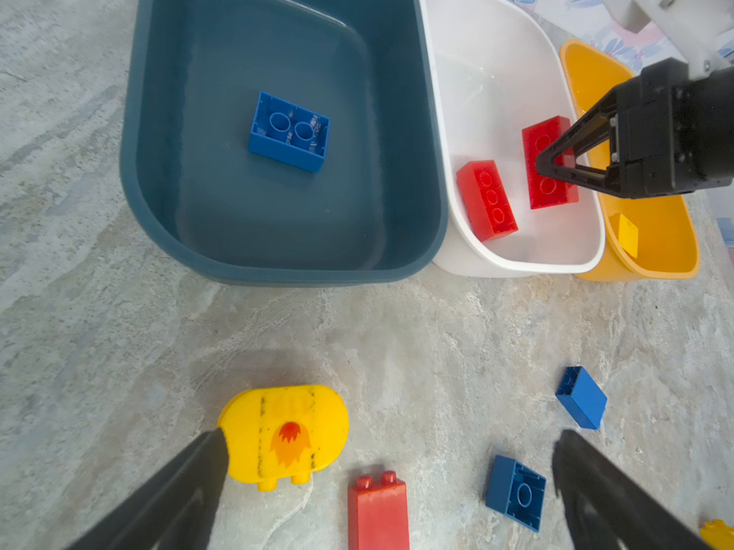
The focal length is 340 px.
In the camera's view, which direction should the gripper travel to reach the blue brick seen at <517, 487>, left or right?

Right.

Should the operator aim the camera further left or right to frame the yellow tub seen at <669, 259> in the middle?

Right.

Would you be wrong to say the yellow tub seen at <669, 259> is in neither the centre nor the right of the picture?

Yes.

